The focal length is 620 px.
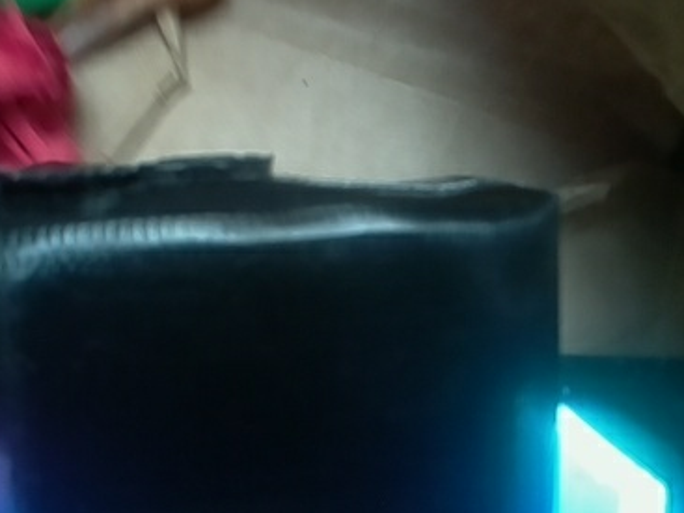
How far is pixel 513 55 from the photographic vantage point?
0.173 m

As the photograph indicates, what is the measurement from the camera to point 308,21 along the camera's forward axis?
174 millimetres

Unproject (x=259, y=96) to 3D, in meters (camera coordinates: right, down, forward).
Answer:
(-0.023, -0.046, 0.173)

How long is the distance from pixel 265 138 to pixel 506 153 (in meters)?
0.068

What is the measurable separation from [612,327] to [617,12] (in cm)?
8.9

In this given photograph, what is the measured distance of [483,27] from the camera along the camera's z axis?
0.170 metres

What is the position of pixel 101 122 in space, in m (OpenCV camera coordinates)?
(-0.067, -0.037, 0.165)

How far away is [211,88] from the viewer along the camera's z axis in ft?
0.561

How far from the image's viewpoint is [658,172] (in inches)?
7.03

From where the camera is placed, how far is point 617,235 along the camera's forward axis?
0.179m

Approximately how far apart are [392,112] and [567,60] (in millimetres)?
48

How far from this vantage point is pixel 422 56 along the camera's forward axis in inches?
6.95

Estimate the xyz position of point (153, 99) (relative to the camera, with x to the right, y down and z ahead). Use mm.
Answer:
(-53, -44, 168)

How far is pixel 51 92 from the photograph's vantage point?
0.135 meters

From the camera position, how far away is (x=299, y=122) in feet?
0.571

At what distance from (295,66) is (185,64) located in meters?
0.032
